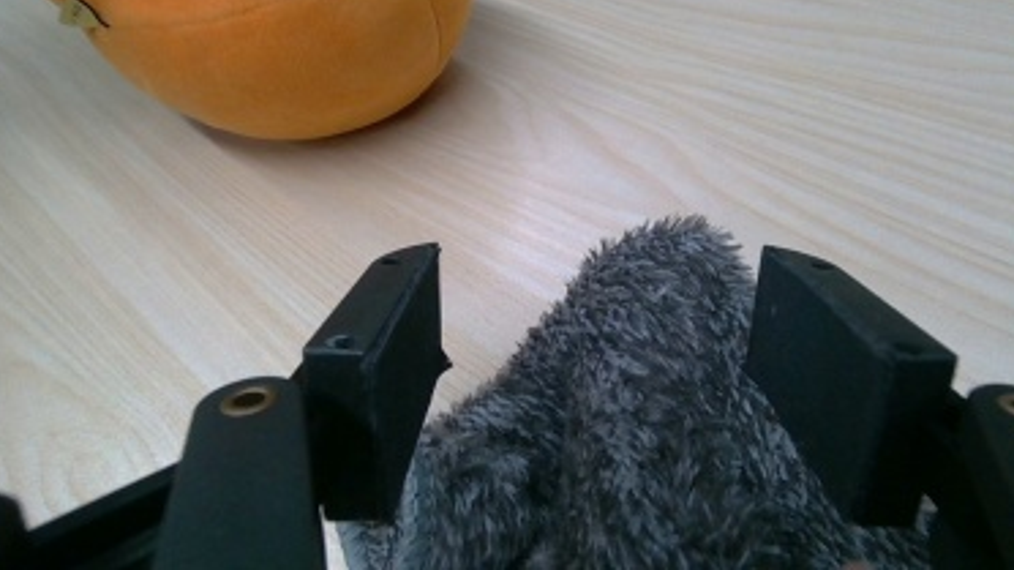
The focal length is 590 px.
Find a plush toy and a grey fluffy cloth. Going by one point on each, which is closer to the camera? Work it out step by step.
Plush toy: at (282, 20), depth ~ 17.1 cm
Grey fluffy cloth: at (614, 462), depth ~ 10.0 cm
Compare the depths: 10.0 < 17.1
Closer: grey fluffy cloth
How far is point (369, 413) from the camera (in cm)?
6.7
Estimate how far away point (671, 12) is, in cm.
26.2
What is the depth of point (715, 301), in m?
0.127
